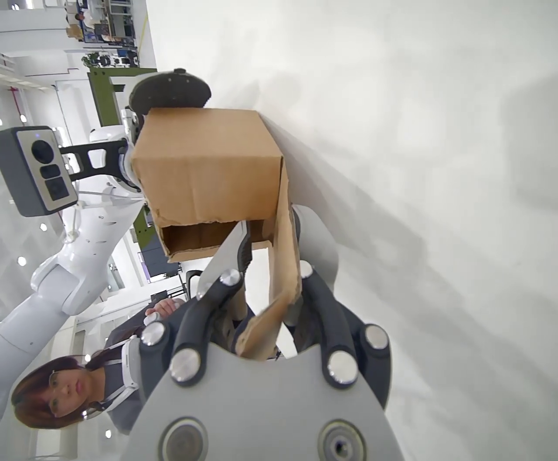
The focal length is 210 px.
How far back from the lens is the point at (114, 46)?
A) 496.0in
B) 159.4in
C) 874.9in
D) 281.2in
B
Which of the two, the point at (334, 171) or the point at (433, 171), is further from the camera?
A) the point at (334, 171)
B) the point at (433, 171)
A
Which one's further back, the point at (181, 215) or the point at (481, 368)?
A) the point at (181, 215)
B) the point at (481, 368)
A
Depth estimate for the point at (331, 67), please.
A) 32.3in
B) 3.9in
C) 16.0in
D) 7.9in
B
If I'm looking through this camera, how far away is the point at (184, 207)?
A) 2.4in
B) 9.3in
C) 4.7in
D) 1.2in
C
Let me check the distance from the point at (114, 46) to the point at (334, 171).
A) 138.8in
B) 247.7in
B
